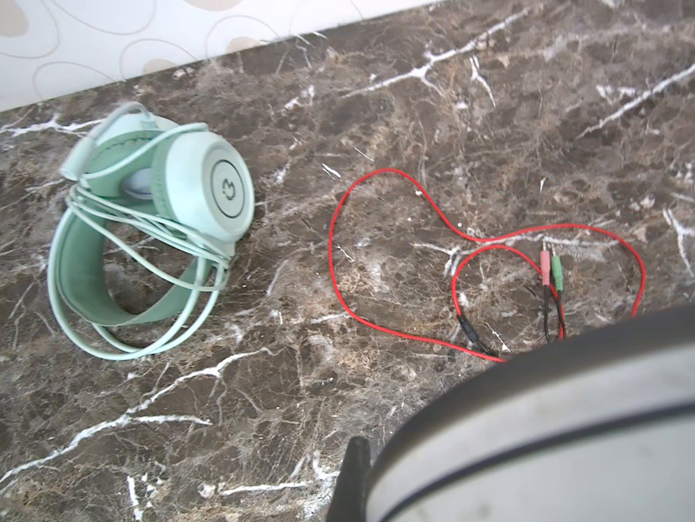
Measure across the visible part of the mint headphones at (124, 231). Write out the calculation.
Actual span: about 17.8 cm
Edge pixels: (65, 213), (229, 265)
Span in the image = sqrt((229 - 65)^2 + (265 - 213)^2) = 172 px
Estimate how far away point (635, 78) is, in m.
0.365
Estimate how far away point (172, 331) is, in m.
0.284
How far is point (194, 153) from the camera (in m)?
0.267
